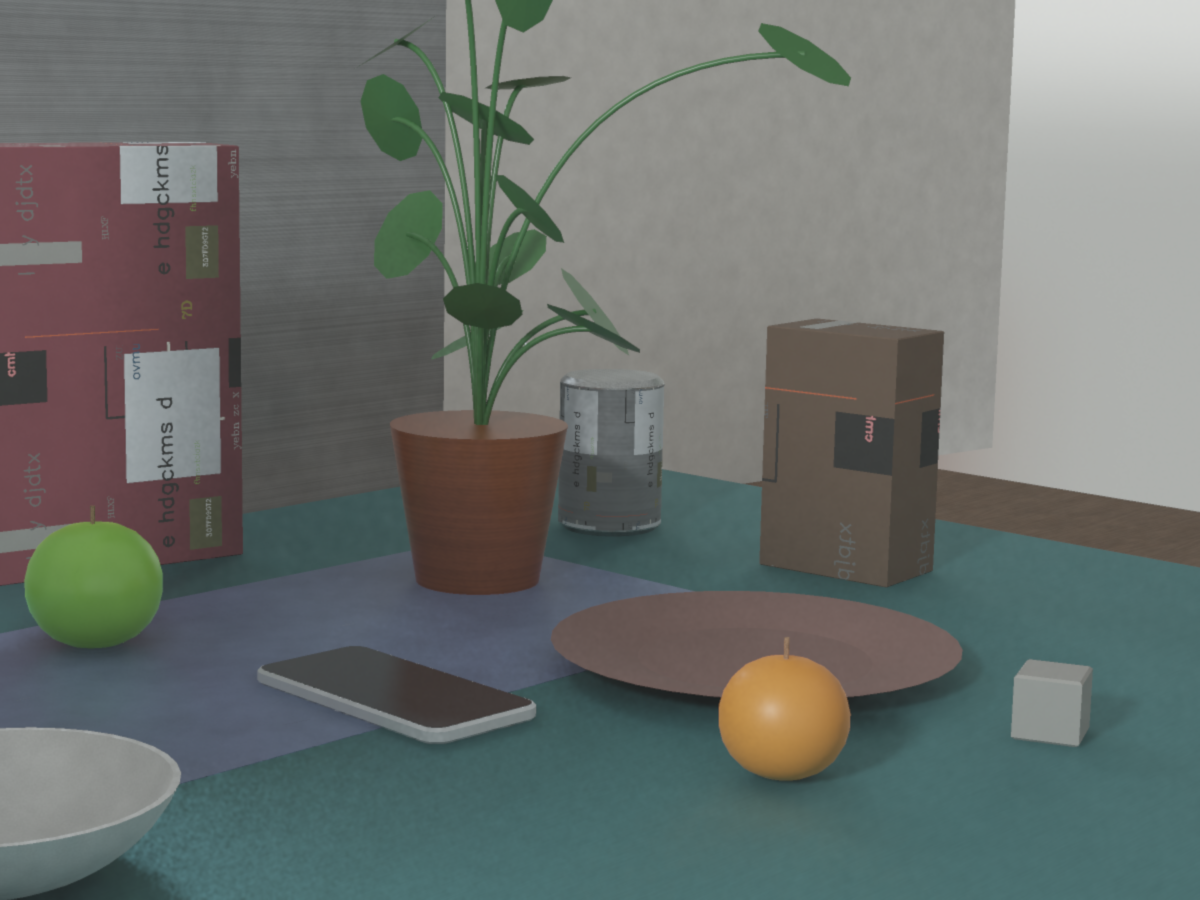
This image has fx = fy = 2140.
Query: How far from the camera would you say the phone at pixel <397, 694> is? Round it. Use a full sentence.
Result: The distance from the camera to the phone at pixel <397, 694> comes out to 1.1 metres.
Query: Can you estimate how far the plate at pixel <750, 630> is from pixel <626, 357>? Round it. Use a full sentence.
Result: As the crow flies, pixel <626, 357> to the plate at pixel <750, 630> is 4.5 metres.
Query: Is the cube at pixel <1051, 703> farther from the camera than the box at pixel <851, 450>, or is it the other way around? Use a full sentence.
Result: Out of the cube at pixel <1051, 703> and the box at pixel <851, 450>, the one further from the camera is the box.
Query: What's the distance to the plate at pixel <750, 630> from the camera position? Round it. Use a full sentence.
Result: The distance between the lens and the plate at pixel <750, 630> is 1.2 metres.
